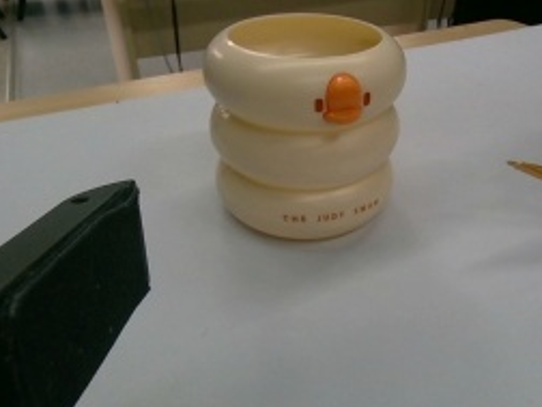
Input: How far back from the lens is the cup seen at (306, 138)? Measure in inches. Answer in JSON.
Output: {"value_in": 8.5}
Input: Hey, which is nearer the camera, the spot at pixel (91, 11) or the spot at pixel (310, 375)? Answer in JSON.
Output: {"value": "spot at pixel (310, 375)"}
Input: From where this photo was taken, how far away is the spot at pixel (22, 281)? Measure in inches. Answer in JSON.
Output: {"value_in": 2.6}
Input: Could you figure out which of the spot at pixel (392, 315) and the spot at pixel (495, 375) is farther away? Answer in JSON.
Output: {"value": "spot at pixel (392, 315)"}
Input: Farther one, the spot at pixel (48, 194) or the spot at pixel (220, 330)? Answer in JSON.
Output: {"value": "spot at pixel (48, 194)"}
